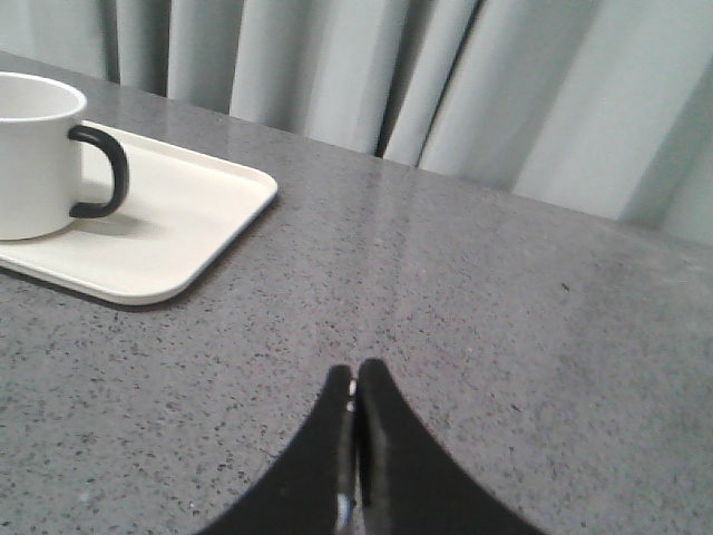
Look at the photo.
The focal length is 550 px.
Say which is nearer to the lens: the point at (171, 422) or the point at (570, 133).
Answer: The point at (171, 422)
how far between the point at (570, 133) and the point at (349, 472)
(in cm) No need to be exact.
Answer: 60 centimetres
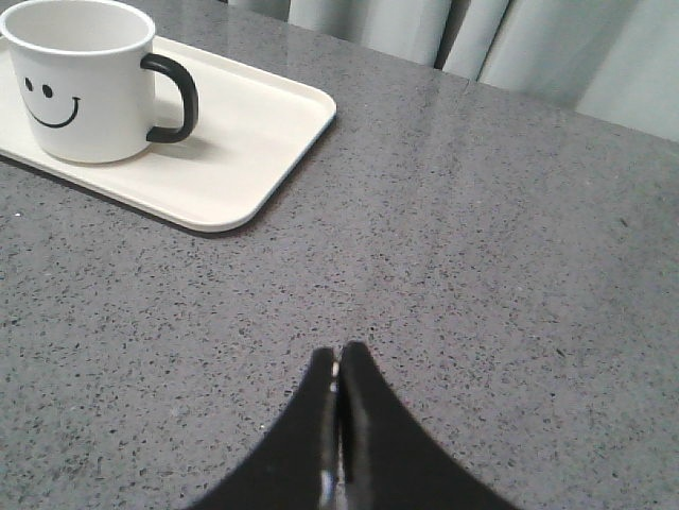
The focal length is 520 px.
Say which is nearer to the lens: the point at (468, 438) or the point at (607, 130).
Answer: The point at (468, 438)
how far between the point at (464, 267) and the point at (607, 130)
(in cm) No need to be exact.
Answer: 30 centimetres
